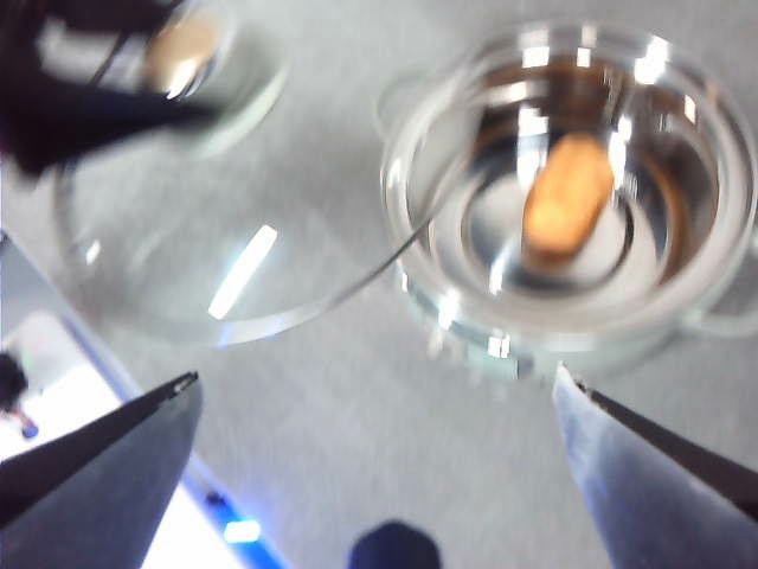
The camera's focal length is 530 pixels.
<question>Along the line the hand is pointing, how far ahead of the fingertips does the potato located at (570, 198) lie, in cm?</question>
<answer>26.4</answer>
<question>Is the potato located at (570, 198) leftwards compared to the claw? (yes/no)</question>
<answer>no</answer>
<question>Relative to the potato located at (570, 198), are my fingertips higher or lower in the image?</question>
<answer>lower</answer>
